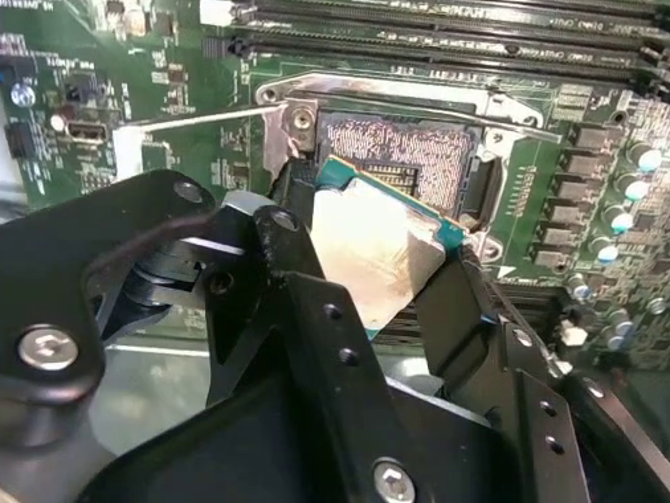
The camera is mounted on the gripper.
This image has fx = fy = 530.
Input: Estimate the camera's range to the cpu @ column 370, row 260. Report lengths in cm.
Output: 14.8
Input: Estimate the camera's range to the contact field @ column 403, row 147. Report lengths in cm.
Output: 19.3
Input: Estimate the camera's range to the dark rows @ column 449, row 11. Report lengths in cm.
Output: 16.8
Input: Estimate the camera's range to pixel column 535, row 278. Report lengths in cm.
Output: 22.7
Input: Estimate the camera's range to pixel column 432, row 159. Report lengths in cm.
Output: 19.5
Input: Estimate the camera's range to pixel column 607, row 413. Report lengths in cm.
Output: 10.3
